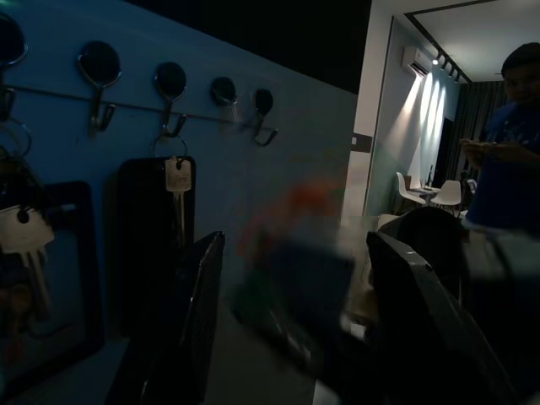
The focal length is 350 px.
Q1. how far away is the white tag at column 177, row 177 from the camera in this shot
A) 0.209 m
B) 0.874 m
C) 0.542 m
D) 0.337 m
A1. A

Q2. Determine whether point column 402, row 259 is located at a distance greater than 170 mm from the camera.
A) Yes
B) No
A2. B

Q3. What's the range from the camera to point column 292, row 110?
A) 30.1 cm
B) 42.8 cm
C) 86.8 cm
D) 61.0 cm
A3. A

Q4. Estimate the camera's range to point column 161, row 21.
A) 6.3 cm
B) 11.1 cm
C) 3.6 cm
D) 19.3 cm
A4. D

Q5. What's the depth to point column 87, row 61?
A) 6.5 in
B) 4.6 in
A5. A

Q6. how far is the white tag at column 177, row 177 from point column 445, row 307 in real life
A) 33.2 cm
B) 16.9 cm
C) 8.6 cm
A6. B

